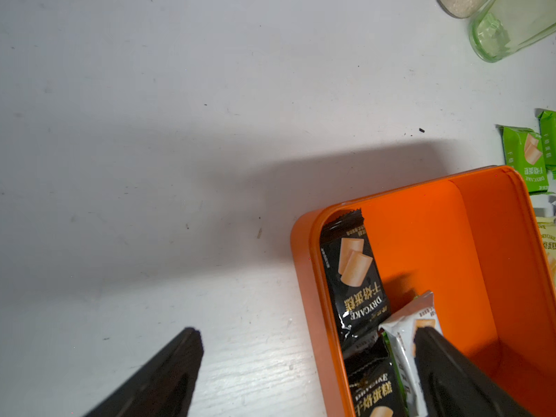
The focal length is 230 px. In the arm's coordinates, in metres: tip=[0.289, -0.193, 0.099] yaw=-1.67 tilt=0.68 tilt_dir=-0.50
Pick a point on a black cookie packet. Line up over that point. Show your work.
Black cookie packet: pixel (356, 274)
Where the gripper would land: (275, 291)
Offset right in the image ≈ 0.051 m
Offset up in the image ≈ 0.015 m
Image right, in the arm's axes = (cos(yaw), sin(yaw)) = (cos(-1.67), sin(-1.67)) = (-0.099, -0.995)
Image up, in the arm's axes = (-sin(yaw), cos(yaw)) = (0.995, -0.099)
Move = offset right × image right + offset up × image up = 0.051 × (-0.099, -0.995) + 0.015 × (0.995, -0.099) = (0.010, -0.052) m
Target = tip + move = (0.289, -0.193) + (0.010, -0.052) = (0.299, -0.245) m
Length of the move = √(0.010² + (-0.052)²) = 0.053 m
Lined up already (within 0.02 m)? 0.053 ≥ 0.02, so no
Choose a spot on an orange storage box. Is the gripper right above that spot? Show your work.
Orange storage box: pixel (449, 252)
Where the gripper would land: (275, 291)
Offset right in the image ≈ 0.167 m
Offset up in the image ≈ 0.026 m
Image right, in the arm's axes = (cos(yaw), sin(yaw)) = (cos(-1.67), sin(-1.67)) = (-0.099, -0.995)
Image up, in the arm's axes = (-sin(yaw), cos(yaw)) = (0.995, -0.099)
Move = offset right × image right + offset up × image up = 0.167 × (-0.099, -0.995) + 0.026 × (0.995, -0.099) = (0.009, -0.169) m
Target = tip + move = (0.289, -0.193) + (0.009, -0.169) = (0.298, -0.362) m
Length of the move = √(0.009² + (-0.169)²) = 0.169 m
Lined up (within 0.02 m)? 0.169 ≥ 0.02, so no
